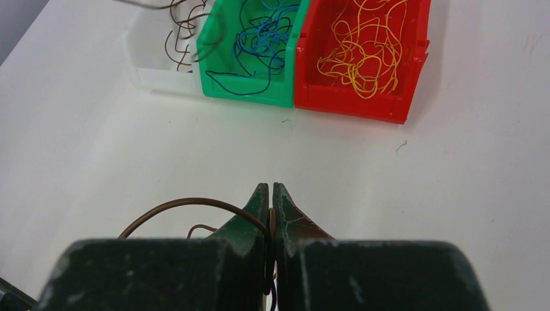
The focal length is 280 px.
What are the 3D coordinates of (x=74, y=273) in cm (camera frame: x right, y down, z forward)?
(-2.3, 1.3, 3.2)

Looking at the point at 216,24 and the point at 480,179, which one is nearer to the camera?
the point at 480,179

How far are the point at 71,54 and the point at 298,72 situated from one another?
45.5cm

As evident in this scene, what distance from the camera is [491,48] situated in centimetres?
31.9

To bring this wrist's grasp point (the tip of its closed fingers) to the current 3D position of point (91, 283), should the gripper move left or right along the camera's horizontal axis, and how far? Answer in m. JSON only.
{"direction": "left", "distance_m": 0.019}

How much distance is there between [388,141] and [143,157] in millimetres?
314

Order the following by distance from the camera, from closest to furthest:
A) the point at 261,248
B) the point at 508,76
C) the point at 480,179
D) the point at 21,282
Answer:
1. the point at 261,248
2. the point at 480,179
3. the point at 508,76
4. the point at 21,282

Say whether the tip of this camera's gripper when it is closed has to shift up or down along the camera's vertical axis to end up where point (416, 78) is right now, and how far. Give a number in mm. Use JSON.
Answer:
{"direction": "up", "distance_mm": 90}

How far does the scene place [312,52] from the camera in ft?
1.009

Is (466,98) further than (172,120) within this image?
No

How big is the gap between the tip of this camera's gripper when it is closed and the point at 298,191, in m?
0.167

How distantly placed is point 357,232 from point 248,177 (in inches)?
5.34

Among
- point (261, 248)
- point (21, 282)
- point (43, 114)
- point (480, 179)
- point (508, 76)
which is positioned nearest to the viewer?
point (261, 248)

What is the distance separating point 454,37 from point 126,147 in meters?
0.451

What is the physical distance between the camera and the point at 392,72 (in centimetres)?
32.6

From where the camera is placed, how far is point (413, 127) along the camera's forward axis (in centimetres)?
30.7

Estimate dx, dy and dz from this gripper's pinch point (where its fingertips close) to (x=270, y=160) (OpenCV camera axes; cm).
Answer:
(-0.2, -1.2, 18.5)

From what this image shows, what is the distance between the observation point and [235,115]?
0.371m

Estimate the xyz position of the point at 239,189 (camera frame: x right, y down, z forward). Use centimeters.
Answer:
(-4.0, 3.9, 33.1)

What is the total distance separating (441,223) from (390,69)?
0.180 meters

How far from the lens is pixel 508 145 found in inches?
10.94

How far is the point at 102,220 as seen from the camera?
0.362m

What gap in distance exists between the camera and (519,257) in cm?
24.4

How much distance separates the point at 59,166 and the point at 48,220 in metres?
0.081

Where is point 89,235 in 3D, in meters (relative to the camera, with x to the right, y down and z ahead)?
(-0.237, 0.102, 0.358)

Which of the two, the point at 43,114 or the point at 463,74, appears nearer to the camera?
the point at 463,74

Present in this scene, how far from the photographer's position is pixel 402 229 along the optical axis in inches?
10.79
